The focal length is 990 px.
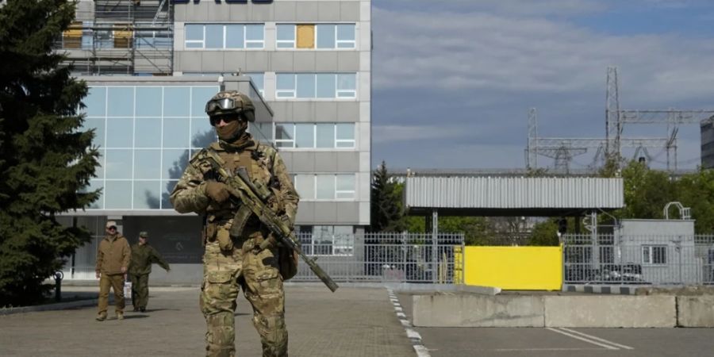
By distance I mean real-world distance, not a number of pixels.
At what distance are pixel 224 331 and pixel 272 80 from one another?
156 ft

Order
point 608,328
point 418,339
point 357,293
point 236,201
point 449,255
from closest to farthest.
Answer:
point 236,201
point 418,339
point 608,328
point 357,293
point 449,255

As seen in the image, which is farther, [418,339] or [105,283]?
[105,283]

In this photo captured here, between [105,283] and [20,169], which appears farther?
[20,169]

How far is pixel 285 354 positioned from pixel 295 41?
4784 centimetres

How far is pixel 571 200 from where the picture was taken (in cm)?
4406

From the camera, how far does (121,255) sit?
17672mm

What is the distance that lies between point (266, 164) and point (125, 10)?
5372 cm

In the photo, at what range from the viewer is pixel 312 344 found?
43.0 ft

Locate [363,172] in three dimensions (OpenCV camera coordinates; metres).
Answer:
(0.36, -0.32, 53.19)

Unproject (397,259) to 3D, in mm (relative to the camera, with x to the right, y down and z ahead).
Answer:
(1746, 3476, 42125)

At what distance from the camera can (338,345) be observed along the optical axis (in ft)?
43.0

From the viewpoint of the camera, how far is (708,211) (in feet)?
206

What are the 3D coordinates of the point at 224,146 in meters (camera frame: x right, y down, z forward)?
(-0.94, -0.23, 7.02)

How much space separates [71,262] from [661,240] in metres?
26.0

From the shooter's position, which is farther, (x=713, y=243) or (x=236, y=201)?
(x=713, y=243)

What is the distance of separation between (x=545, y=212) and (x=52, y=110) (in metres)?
31.8

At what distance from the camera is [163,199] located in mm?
41000

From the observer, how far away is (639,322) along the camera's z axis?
1725 centimetres

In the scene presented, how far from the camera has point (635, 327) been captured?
1720 centimetres

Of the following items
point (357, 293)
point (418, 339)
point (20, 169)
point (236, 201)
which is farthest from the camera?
point (357, 293)

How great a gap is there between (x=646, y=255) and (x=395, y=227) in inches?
1220

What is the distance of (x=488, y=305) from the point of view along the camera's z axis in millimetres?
17359
